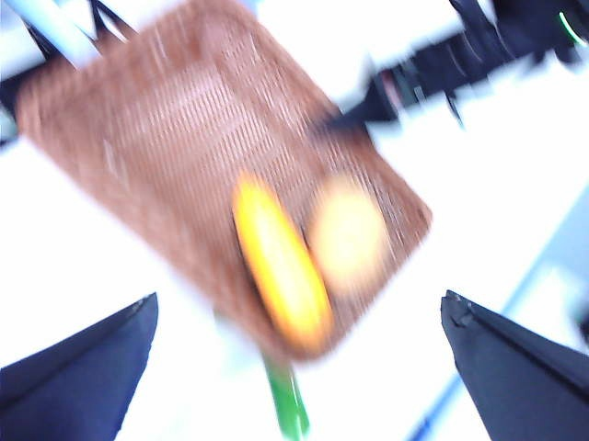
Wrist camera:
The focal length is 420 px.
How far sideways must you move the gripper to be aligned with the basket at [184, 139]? left by 10.7 cm
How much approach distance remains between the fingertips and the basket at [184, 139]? 27.0 cm
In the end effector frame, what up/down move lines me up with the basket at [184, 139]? up by 0.8 cm
